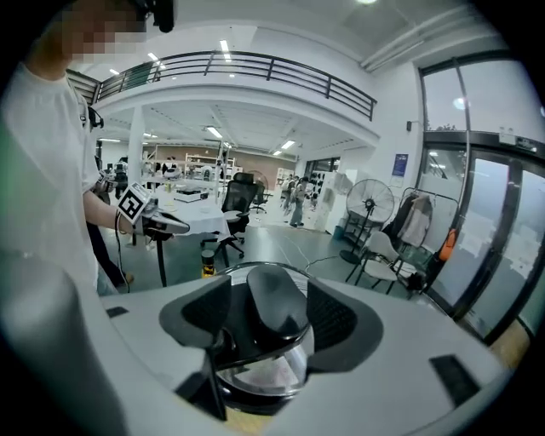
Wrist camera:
(1) From this vantage point, how far off is the spot at 329,210, in feet?
Solution: 11.2
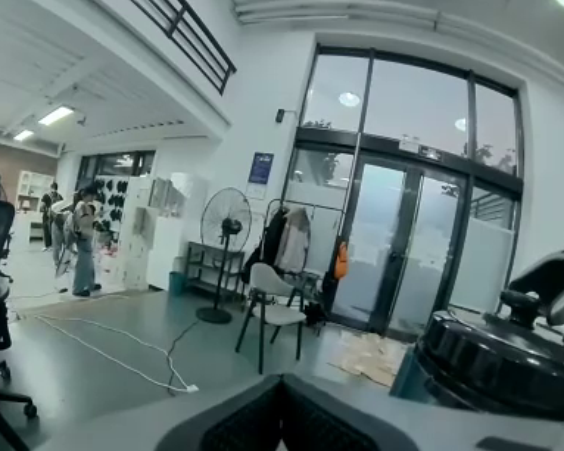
(2) From this vantage point, how far off is the spot at 255,329, in feet?
Solution: 7.3
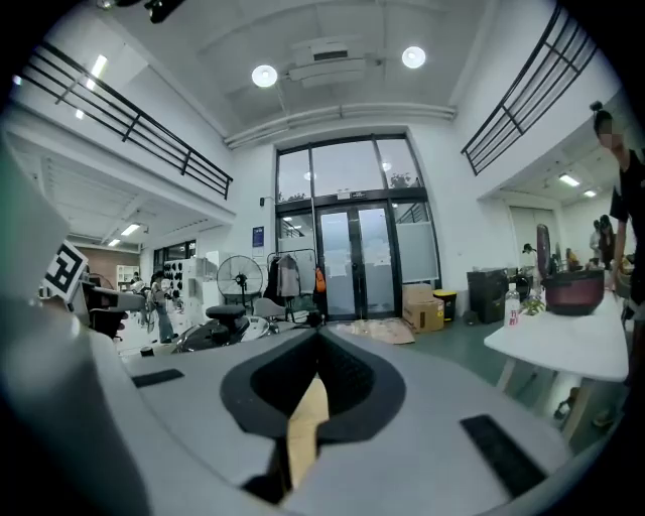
(3) From this vantage point, how far off is the spot at 409,245, in feet?
Solution: 9.8
